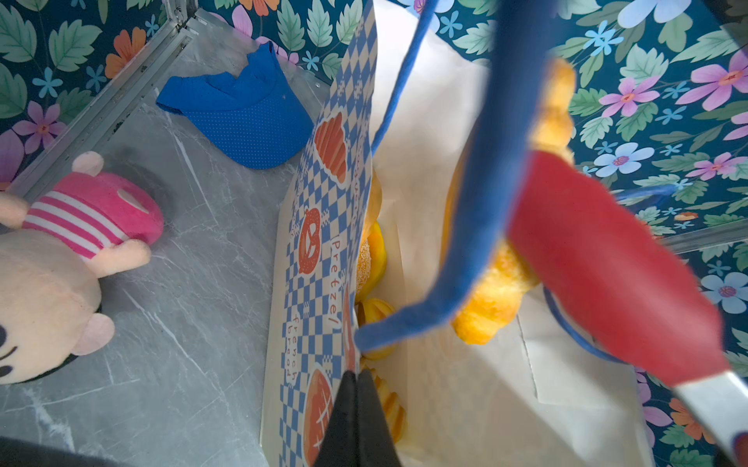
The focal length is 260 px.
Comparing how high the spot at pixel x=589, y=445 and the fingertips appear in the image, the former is lower.
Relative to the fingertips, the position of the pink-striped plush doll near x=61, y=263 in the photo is higher.
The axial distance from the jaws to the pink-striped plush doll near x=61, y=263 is 119 mm.
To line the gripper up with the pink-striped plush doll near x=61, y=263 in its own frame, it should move 240 mm to the left and 25 mm down.
